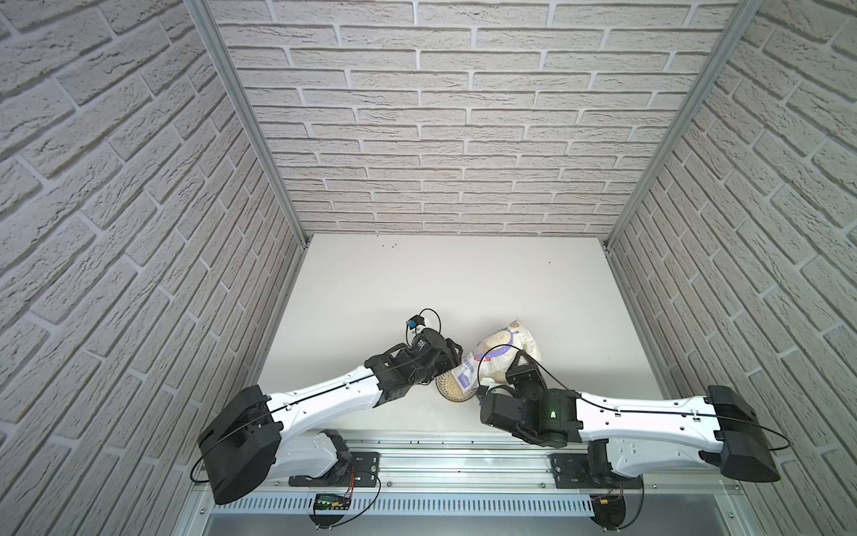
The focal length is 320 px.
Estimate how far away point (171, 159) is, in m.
0.65
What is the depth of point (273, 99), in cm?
87.3
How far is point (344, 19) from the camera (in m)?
0.73
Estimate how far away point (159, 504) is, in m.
0.64
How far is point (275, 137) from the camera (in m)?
0.95
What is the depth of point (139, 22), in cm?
57.8
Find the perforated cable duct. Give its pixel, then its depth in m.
(300, 504), 0.712 m
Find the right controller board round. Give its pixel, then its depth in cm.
(609, 510), 70.3 cm
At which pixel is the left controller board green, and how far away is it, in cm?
(322, 501), 73.3 cm
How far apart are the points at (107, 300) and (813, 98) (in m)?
1.26
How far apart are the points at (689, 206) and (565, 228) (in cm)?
41.0
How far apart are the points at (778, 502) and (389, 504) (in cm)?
79.3
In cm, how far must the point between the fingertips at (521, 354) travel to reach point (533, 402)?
18.4
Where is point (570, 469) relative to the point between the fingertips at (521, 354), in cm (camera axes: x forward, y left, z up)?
-1.3, -11.1, -26.2
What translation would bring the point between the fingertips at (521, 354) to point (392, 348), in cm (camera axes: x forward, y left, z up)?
-10.7, 28.6, 4.1
